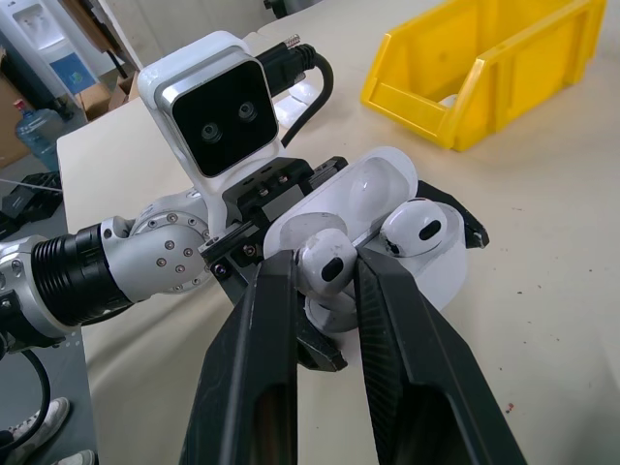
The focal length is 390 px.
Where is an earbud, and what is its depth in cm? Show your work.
Location: (414, 230)
Opposite edges: (384, 242), (443, 213)
Size in pixels = √((443 − 384)² + (242 − 213)²) = 66 px
True size ≈ 1.9 cm
Depth = focal length × true size / size in pixels = 390 × 1.9 / 66 = 11.2 cm
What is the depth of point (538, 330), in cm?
20.3
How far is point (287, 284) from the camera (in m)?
0.08
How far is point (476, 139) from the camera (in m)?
0.32
